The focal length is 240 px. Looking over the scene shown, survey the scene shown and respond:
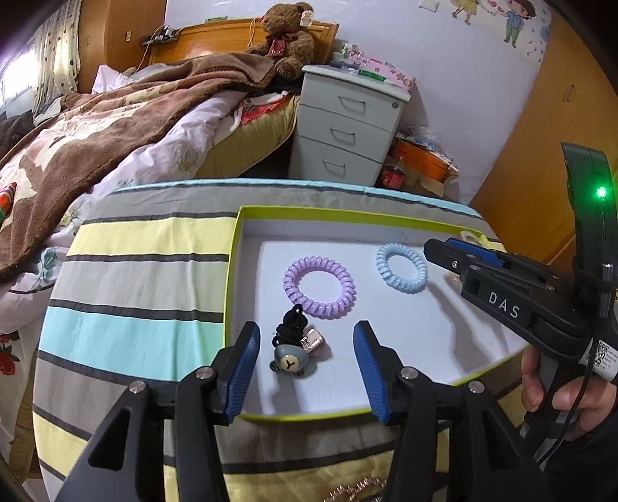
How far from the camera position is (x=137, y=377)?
0.116 metres

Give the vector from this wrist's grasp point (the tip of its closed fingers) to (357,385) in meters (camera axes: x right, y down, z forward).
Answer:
(0.035, 0.045, 0.011)

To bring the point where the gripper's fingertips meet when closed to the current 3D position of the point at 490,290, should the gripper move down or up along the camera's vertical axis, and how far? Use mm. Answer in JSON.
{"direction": "up", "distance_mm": 23}

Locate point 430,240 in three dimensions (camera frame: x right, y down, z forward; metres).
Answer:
(0.098, -0.020, 0.168)

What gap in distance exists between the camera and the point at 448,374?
0.154 meters

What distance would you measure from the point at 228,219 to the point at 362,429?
0.205 meters

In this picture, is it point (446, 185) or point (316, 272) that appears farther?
point (446, 185)

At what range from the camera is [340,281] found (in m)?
0.187

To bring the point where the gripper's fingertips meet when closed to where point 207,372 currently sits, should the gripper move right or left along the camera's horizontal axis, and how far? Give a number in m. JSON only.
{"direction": "left", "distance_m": 0.035}

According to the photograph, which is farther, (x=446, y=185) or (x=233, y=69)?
(x=446, y=185)

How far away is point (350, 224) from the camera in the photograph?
20.7 centimetres

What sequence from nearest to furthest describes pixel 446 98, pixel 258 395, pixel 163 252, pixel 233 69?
pixel 258 395
pixel 163 252
pixel 233 69
pixel 446 98

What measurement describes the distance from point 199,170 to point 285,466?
592mm

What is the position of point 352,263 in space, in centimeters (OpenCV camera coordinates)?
(4.0, -0.2, 20.4)

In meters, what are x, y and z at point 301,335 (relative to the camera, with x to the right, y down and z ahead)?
(-0.003, 0.042, 0.140)

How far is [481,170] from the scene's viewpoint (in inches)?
39.89

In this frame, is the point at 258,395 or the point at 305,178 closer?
the point at 258,395

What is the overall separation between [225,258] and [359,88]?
32.16 inches

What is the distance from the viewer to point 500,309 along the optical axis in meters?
0.084

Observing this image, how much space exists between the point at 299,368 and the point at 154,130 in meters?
0.639

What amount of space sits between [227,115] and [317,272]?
25.97 inches

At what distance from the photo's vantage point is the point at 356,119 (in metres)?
0.746

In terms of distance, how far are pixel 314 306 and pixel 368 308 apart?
4.5cm

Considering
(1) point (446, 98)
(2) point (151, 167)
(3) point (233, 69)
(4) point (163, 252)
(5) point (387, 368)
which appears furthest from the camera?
(1) point (446, 98)

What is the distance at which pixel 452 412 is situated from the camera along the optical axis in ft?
0.197

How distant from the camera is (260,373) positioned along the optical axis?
0.137 m

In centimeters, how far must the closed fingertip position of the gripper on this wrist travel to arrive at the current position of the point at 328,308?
3.9
